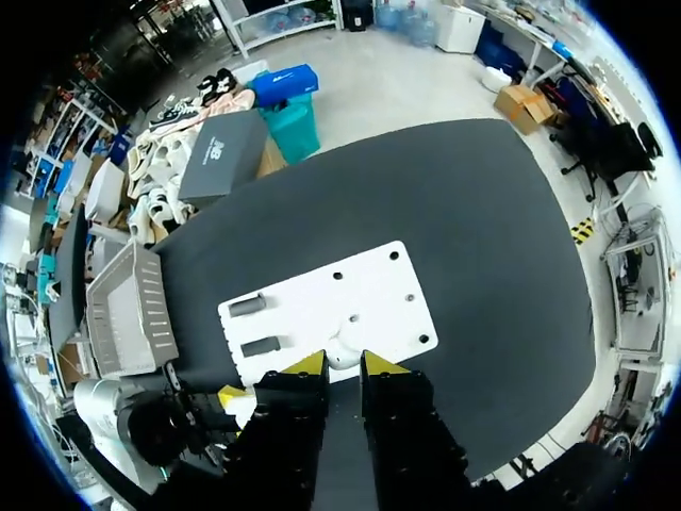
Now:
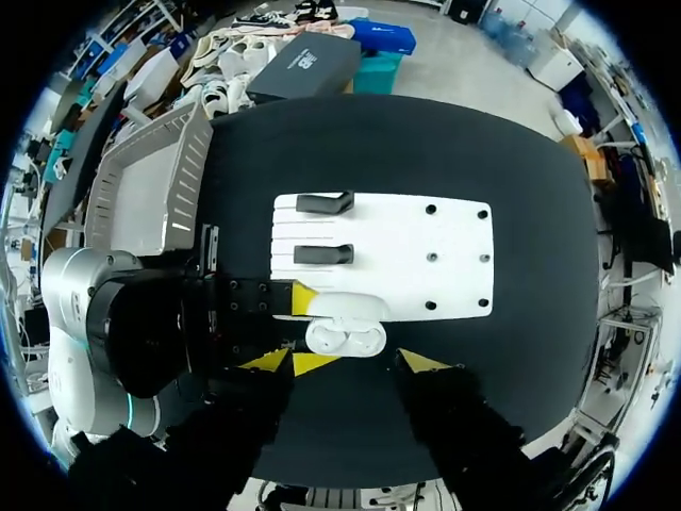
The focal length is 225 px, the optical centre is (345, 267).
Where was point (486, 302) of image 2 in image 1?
[426, 337]
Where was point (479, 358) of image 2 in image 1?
[442, 384]
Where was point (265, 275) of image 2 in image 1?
[232, 369]
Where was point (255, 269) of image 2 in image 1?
[224, 366]
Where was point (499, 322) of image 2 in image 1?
[449, 347]
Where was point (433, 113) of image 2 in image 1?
[322, 170]
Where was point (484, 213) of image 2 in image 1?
[395, 253]
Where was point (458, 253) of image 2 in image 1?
[378, 304]
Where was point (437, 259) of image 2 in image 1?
[359, 318]
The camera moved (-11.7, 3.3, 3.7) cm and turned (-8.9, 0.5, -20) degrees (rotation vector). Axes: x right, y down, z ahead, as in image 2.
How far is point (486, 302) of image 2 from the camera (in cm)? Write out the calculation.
Same point in image 1: (426, 337)
Lens distortion: too large to triangulate
Depth ≈ 25.6 cm
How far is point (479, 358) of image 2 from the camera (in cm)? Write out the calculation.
Same point in image 1: (442, 384)
Lens distortion: too large to triangulate
Depth ≈ 27.0 cm
